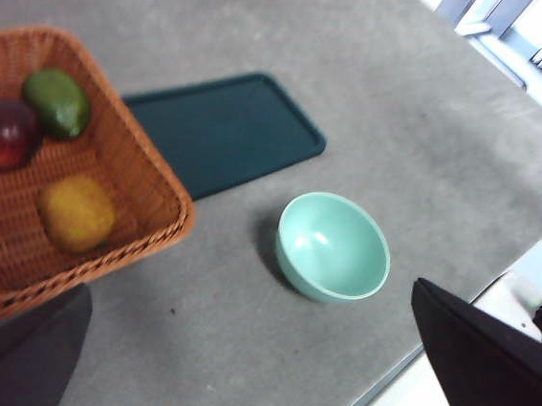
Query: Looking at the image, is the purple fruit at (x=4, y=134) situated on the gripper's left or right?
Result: Left.
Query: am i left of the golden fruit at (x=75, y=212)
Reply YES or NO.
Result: NO.
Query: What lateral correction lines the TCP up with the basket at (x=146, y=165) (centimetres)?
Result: Left: 10.3 centimetres.
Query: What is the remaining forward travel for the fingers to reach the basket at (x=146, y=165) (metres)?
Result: 0.288 metres.
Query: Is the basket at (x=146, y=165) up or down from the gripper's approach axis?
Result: Down.
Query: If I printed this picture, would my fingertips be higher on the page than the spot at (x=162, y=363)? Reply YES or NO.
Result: YES.
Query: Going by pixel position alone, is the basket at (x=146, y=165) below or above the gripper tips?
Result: Above.
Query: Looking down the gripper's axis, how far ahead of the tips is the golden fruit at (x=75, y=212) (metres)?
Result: 0.225 metres.
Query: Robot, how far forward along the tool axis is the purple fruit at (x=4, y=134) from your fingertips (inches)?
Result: 10.3 inches.
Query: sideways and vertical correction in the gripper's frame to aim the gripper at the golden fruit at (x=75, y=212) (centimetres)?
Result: Left: 14.9 centimetres; down: 7.4 centimetres.
